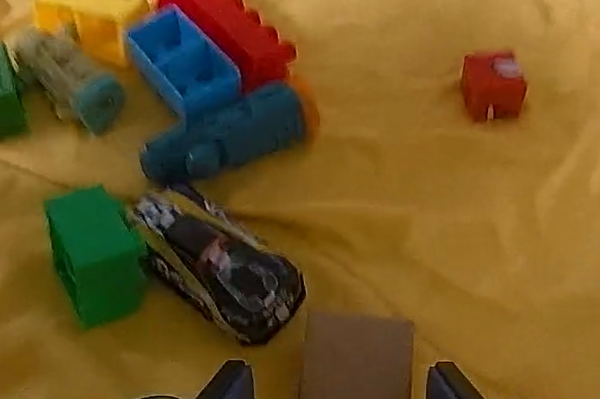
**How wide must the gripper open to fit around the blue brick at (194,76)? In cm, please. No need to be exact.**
3 cm

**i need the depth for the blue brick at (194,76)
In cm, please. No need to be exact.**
24 cm

